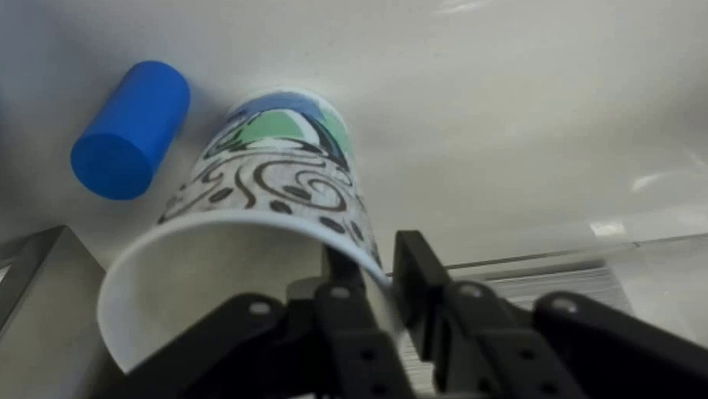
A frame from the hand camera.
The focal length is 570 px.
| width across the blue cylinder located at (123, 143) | 1.0 inches |
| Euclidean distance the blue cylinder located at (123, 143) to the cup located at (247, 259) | 2.4 inches |
